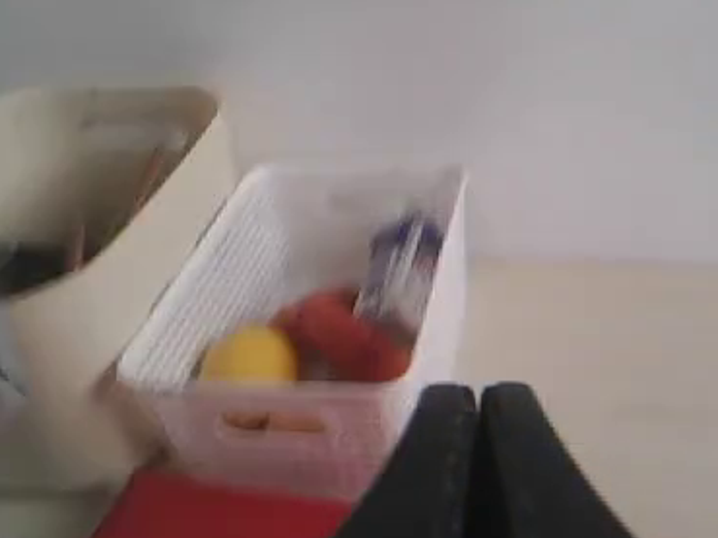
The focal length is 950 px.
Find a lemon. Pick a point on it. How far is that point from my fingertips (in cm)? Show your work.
Where the fingertips would meet: pixel (483, 456), depth ≈ 12.0 cm
Lemon: pixel (253, 356), depth ≈ 50.9 cm
Ahead = object depth - fingertip depth = 50.9 - 12.0 = 38.9 cm
Right of the fingertips ≈ -11.7 cm
Down from the fingertips ≈ 5.6 cm
Distance = sqrt(ahead^2 + right^2 + down^2) = sqrt(38.9^2 + (-11.7)^2 + 5.6^2) = 41.0 cm
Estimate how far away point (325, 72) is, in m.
0.605
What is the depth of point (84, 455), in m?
0.484
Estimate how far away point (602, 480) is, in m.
0.480
